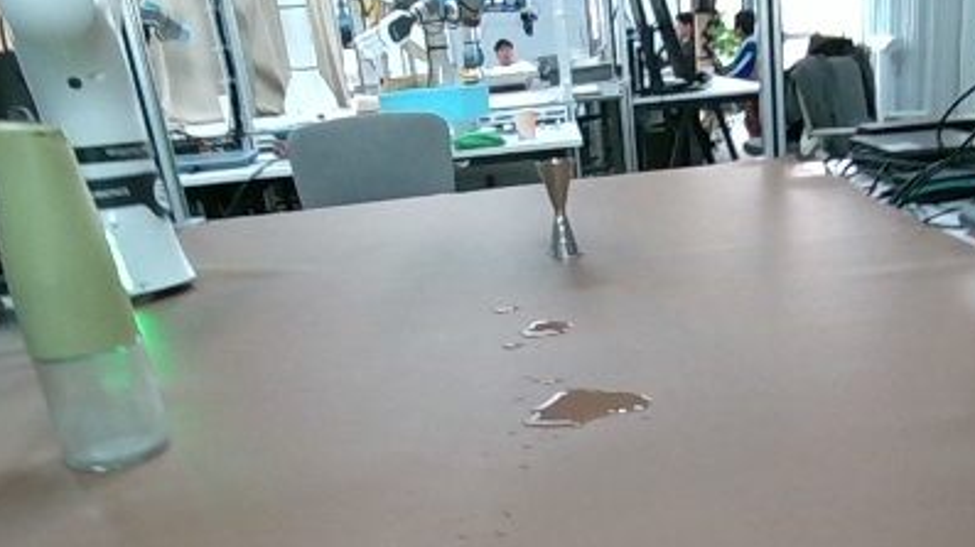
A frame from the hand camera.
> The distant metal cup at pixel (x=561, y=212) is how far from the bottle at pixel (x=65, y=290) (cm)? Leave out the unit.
70.1
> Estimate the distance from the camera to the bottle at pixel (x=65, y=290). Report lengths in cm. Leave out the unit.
62.2
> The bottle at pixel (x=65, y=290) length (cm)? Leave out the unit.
23.6
